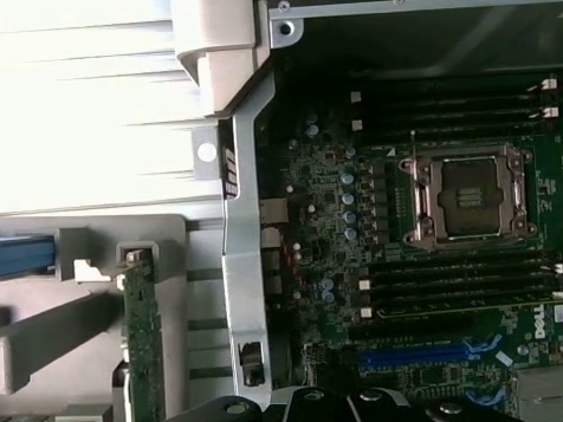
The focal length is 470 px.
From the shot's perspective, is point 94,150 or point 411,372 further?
point 94,150

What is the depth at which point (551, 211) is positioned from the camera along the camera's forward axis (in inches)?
13.52

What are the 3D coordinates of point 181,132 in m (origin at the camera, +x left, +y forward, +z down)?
(0.078, 0.373, -0.061)

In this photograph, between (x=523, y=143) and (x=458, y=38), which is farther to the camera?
(x=523, y=143)

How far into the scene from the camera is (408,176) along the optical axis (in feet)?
1.133

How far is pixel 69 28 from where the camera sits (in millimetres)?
379

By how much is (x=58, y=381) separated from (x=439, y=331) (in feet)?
0.986

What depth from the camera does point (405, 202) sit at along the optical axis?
0.346 meters

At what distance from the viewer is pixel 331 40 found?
245 mm

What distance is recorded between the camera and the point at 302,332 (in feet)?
1.147

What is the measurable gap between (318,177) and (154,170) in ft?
0.430

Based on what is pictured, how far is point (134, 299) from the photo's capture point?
0.981 feet

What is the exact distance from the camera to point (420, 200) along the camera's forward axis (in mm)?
343

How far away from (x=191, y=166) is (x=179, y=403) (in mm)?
189

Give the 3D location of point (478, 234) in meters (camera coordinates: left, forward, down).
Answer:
(-0.148, 0.342, 0.018)

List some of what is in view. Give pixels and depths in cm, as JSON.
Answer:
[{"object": "processor socket", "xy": [472, 192], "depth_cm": 34.3}, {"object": "gpu", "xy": [141, 346], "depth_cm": 31.0}]

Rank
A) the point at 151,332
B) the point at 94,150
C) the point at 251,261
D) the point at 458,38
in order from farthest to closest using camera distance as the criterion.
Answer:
the point at 94,150 → the point at 151,332 → the point at 458,38 → the point at 251,261

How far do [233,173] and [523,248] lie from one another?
0.246 meters
